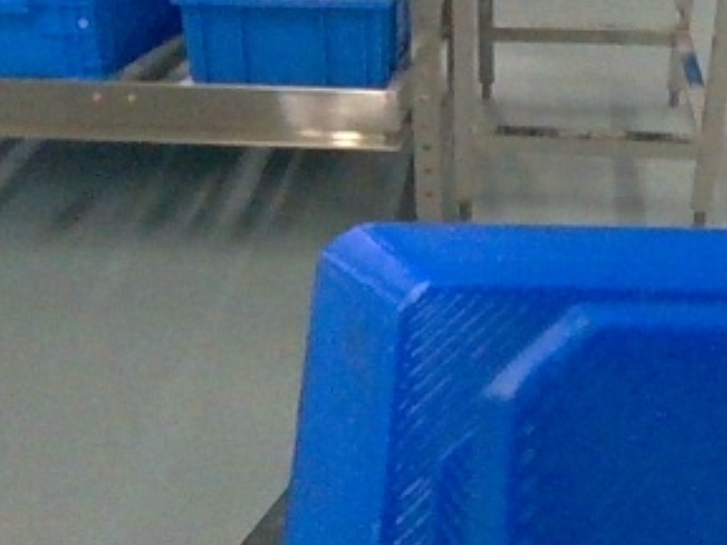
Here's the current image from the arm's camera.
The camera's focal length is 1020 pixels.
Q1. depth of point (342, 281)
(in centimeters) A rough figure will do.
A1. Point (342, 281) sits about 7 centimeters away.

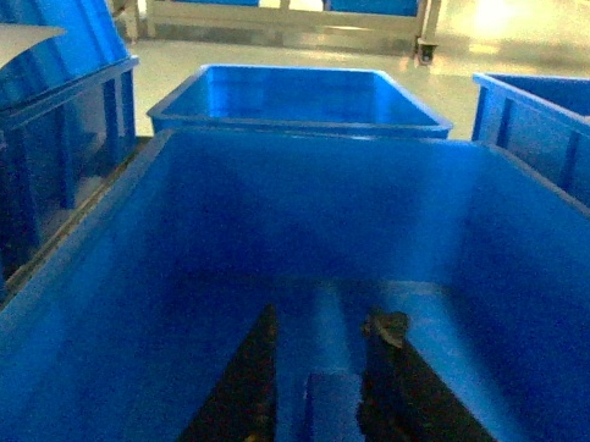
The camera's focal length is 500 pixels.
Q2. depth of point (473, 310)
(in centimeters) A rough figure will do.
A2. Point (473, 310) sits about 47 centimeters away.

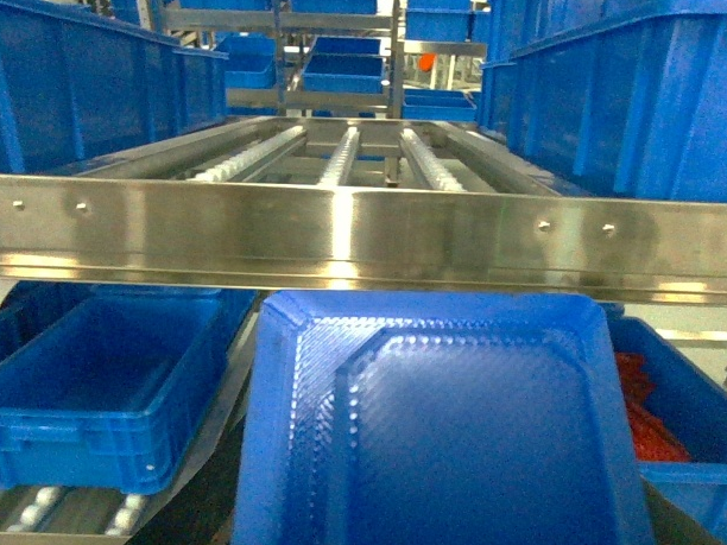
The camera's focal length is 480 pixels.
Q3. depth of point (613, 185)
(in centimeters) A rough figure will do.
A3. Point (613, 185) sits about 45 centimeters away.

